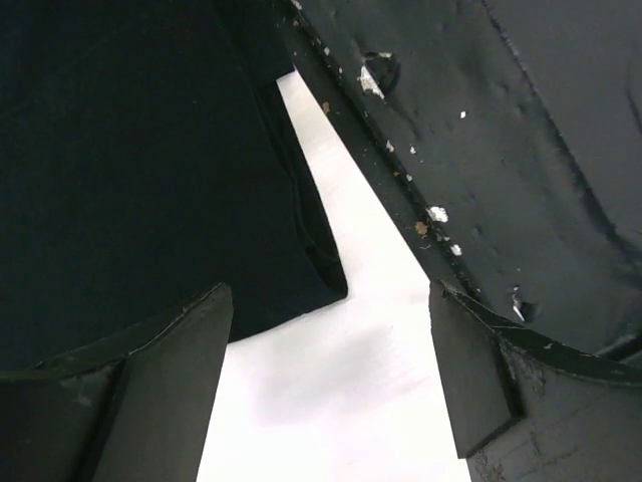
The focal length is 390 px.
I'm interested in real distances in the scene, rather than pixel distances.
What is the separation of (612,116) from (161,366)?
0.604 ft

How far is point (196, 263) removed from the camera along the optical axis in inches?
7.39

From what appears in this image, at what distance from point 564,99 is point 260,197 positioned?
13.3 cm

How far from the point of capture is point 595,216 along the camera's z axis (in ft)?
0.543

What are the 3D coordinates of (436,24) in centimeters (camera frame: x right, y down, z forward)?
(4.5, -8.8, 15.8)

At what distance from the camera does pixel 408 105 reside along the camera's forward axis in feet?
0.545

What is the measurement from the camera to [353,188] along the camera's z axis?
177 mm

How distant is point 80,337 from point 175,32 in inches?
6.17

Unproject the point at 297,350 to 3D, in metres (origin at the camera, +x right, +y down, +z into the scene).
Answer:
(-0.014, 0.054, 0.195)

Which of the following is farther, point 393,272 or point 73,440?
point 393,272

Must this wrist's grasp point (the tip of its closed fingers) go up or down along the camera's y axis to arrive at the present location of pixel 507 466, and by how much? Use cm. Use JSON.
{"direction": "down", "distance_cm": 2.9}

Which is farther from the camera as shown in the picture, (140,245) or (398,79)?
(140,245)

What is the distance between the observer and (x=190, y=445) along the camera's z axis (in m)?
0.106

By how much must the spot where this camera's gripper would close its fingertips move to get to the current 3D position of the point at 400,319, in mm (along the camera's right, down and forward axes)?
(35, 18, 38)

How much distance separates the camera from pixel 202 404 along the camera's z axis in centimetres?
11.5

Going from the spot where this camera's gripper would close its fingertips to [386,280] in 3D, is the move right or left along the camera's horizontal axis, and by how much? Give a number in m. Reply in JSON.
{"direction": "right", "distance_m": 0.027}

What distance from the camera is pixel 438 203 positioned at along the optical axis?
0.569 feet

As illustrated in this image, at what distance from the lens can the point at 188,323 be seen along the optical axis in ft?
0.341

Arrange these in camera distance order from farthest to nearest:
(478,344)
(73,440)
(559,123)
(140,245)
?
1. (140,245)
2. (559,123)
3. (478,344)
4. (73,440)

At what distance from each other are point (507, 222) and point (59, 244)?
0.698 feet

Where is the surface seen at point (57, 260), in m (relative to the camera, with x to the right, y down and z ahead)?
(-0.134, 0.009, 0.194)

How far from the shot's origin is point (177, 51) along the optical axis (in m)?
0.170

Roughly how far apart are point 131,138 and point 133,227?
0.042 meters

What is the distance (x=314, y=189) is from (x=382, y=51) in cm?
6.4

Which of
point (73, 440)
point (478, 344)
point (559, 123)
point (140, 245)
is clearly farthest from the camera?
point (140, 245)

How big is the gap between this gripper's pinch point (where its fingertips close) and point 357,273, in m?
0.038
